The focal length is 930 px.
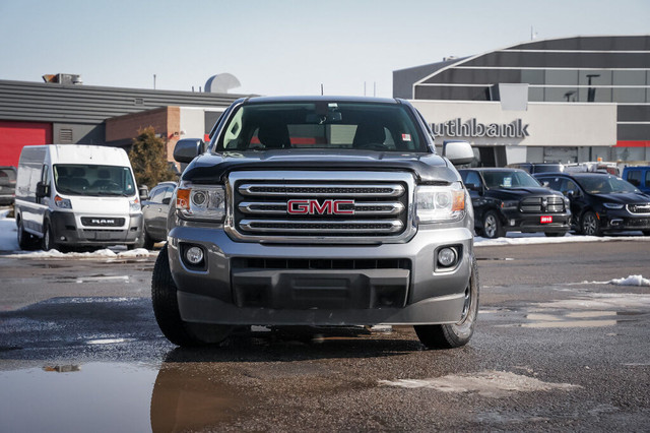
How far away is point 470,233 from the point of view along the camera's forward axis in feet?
21.1

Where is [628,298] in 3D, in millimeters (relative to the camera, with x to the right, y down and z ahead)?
(3244, 875, 9969)

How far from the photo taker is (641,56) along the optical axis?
6769 centimetres

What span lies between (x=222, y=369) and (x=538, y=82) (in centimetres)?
6318

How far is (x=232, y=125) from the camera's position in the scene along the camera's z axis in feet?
25.5

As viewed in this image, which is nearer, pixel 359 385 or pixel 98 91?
pixel 359 385

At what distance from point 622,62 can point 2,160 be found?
43.2 metres

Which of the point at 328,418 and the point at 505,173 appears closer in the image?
the point at 328,418

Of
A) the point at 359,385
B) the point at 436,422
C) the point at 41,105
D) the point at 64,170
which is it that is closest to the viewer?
the point at 436,422

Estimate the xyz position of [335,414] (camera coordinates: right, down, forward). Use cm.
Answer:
(5, 100, 473)

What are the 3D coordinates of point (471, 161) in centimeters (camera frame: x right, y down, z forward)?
(122, -46, 774)

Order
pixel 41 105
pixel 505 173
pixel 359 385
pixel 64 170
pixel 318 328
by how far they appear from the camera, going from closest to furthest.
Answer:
pixel 359 385
pixel 318 328
pixel 64 170
pixel 505 173
pixel 41 105

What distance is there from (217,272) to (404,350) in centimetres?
160

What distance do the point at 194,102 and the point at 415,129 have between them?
5123 cm

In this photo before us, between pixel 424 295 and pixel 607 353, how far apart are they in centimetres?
147

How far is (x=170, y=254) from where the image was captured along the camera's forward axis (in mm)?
6371

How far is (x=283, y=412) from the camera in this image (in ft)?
15.6

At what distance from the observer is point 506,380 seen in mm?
5562

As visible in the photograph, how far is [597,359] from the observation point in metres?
6.27

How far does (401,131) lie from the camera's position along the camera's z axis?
7.69 meters

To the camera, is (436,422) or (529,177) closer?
(436,422)

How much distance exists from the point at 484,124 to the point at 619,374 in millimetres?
52220

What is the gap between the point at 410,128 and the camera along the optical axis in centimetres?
775
